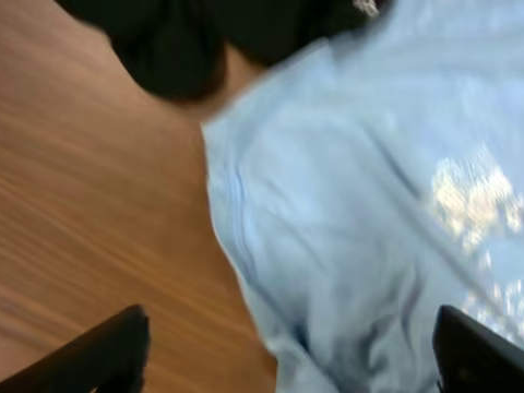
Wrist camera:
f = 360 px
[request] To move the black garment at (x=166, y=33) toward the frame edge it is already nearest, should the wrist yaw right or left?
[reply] Right
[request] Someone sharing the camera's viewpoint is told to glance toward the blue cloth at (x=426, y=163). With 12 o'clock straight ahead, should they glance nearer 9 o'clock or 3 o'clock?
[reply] 3 o'clock
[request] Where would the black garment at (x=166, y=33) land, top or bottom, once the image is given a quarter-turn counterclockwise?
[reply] Bottom
